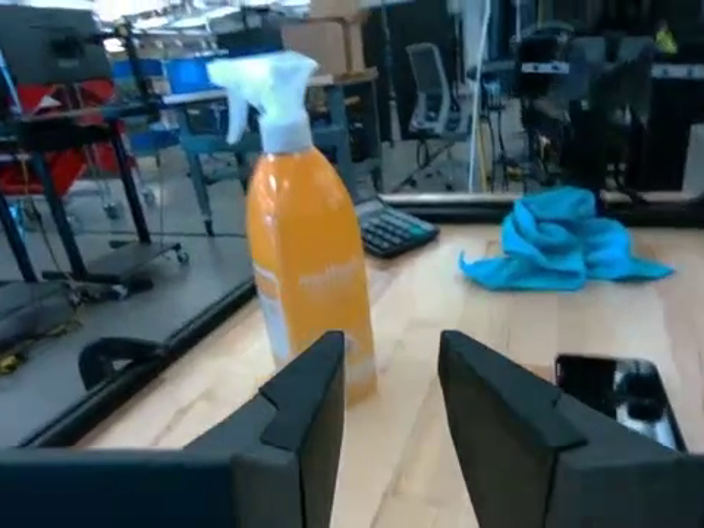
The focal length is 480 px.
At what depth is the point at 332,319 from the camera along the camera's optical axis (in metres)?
0.349

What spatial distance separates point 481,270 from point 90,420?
0.433 metres

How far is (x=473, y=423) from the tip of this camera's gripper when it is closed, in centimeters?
2.9

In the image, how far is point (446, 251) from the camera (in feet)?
2.247

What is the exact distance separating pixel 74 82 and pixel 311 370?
3.618 metres

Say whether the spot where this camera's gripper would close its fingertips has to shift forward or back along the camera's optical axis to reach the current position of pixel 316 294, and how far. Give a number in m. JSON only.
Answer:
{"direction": "forward", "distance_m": 0.228}

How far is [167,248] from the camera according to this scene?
3557mm

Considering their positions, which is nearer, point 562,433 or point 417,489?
point 562,433

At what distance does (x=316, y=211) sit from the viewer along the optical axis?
12.76 inches

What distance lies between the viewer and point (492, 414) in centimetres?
7.6

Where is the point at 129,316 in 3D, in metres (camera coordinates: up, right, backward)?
(-0.302, -1.288, -2.733)

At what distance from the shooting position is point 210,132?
3800mm

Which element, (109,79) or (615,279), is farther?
(109,79)

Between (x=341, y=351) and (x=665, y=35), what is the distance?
564 mm

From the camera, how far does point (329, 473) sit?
0.258ft

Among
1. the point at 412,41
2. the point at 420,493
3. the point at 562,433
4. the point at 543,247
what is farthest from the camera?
the point at 412,41

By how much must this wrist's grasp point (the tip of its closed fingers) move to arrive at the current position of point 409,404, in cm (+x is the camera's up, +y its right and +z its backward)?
(-9.1, 3.6, -26.6)

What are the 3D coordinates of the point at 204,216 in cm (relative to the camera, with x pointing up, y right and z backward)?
(41.3, -127.4, -409.8)

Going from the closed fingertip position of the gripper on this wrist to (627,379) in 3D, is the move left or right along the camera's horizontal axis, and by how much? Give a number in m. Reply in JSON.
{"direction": "right", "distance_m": 0.204}

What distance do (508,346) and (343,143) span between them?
318.8 centimetres

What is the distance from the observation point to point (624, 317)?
1.520ft

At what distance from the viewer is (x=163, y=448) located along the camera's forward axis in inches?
14.17

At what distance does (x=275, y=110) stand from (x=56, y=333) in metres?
2.849

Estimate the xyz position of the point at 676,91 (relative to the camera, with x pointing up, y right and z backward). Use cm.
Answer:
(17.3, 32.6, -47.3)

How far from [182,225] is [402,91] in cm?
240.4

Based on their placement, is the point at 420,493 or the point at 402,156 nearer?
the point at 420,493

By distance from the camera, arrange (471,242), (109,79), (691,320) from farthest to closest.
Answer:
1. (109,79)
2. (471,242)
3. (691,320)
